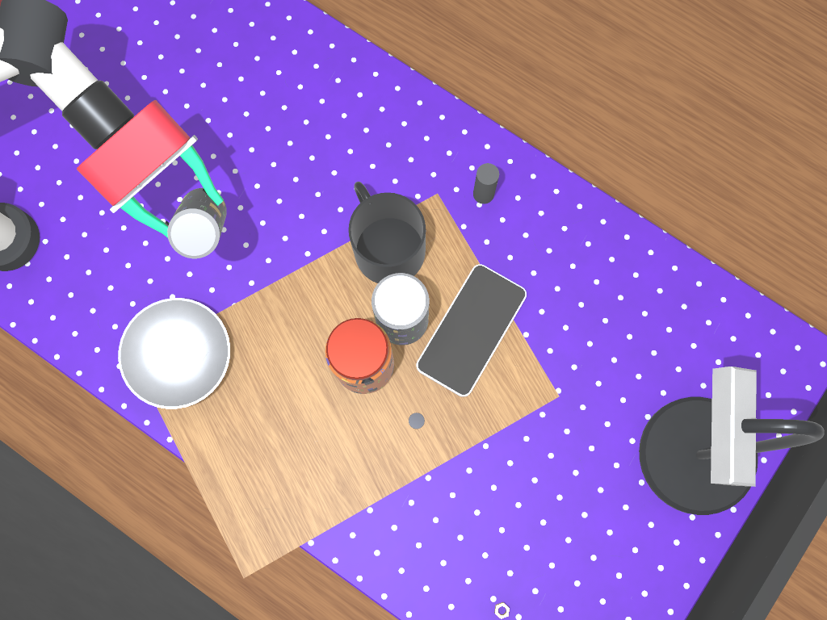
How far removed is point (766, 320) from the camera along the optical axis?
3.726ft

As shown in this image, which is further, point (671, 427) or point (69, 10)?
point (69, 10)

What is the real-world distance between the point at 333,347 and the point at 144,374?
27.9 cm

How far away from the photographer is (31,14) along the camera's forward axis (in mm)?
886

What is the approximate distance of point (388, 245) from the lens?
3.787 ft

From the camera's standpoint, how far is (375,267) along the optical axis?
1.064 meters

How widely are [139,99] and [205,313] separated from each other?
1.036ft

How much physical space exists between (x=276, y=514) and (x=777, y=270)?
4.708ft

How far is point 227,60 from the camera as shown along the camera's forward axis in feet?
3.974

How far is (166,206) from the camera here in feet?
3.845

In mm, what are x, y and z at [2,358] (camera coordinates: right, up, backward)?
(-933, -109, -2036)

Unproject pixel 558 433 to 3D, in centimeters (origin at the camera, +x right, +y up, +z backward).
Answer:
(17.9, -15.3, -111.0)

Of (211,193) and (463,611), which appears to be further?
(463,611)

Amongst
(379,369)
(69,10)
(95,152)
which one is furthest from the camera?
(69,10)

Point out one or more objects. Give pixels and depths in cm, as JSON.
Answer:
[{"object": "phone", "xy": [471, 330], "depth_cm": 112.7}, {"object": "mug", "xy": [387, 234], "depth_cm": 115.7}]

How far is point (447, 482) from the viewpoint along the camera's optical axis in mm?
1100

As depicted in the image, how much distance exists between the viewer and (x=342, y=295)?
1146 mm

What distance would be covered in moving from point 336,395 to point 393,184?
285 mm
